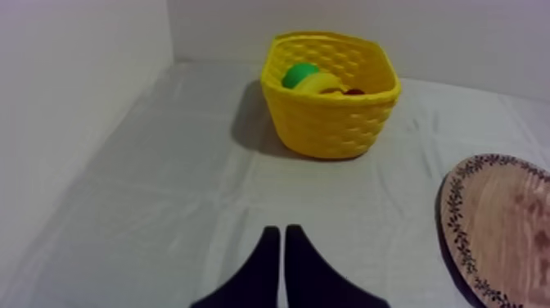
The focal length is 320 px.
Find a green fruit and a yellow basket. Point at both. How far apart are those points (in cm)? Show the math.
Green fruit: pixel (302, 70), depth ≈ 52.4 cm
Yellow basket: pixel (329, 125), depth ≈ 39.9 cm
Offset in the image plane ≈ 11.0 cm
Depth offset = 52.4 - 39.9 = 12.5 cm
Distance = √(offset in the image plane² + depth offset²) = √(11.0² + 12.5²) = 16.7 cm
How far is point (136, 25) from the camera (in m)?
0.55
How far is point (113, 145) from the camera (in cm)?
49.1
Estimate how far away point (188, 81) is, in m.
0.65
